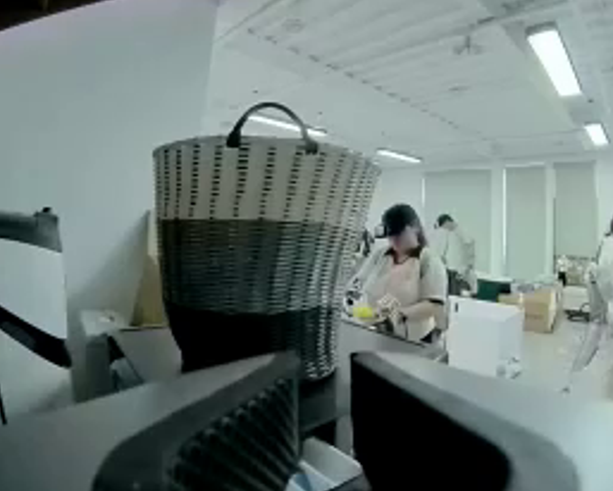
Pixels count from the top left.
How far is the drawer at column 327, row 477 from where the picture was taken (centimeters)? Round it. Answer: 48 cm.
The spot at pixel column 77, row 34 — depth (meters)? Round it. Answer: 1.32 m.
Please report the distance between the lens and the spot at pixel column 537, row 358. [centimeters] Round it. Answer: 329 cm.
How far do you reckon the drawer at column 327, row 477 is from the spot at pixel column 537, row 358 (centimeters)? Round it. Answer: 373 cm.
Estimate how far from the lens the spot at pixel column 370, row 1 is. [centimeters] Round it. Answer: 203 cm.
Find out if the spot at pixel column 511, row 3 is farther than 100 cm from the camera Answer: Yes.
